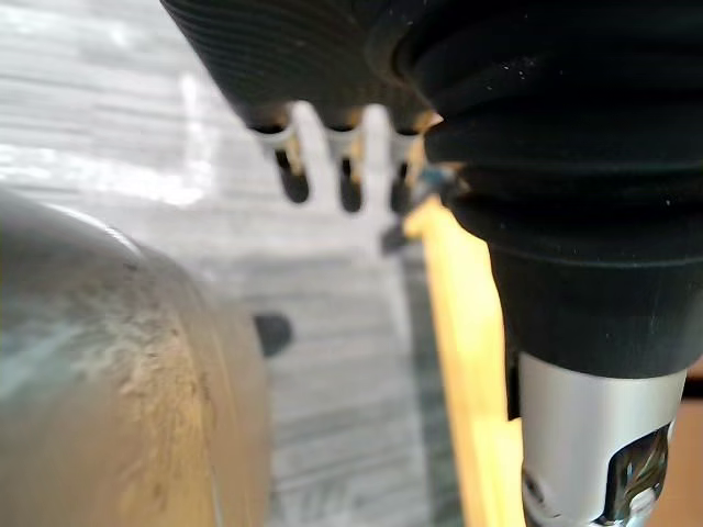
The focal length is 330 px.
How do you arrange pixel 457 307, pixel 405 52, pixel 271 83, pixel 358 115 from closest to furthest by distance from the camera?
pixel 405 52, pixel 271 83, pixel 358 115, pixel 457 307

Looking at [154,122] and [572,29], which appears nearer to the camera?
[572,29]

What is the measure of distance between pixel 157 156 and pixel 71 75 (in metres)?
0.169

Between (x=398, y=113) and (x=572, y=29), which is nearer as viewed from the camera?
(x=572, y=29)

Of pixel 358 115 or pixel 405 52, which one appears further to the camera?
pixel 358 115

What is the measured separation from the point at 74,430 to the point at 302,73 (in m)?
0.119

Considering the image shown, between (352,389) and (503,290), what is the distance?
469 millimetres

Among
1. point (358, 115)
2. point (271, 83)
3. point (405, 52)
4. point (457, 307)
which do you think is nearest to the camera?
point (405, 52)

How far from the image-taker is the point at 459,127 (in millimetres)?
61

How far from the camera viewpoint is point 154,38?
1.785 feet

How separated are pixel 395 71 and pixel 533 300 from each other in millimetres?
56

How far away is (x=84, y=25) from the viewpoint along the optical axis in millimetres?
505

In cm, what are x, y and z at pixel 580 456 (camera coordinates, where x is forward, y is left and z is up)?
(6.4, -4.3, -3.5)

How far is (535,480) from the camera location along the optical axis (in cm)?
7.3

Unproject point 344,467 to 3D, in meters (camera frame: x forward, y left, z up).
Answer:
(0.466, 0.023, -0.271)

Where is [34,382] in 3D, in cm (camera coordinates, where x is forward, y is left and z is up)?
(9.4, 9.4, -3.1)

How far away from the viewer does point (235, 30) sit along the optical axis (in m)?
0.068

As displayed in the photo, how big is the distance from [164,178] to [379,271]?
365mm

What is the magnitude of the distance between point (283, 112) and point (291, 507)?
48.3cm

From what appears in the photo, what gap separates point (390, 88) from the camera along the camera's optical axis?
8.8 cm

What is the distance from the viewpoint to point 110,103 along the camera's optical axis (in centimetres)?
49.0

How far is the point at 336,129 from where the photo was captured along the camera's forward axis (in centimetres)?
11.7

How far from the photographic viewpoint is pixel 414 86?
2.81 inches
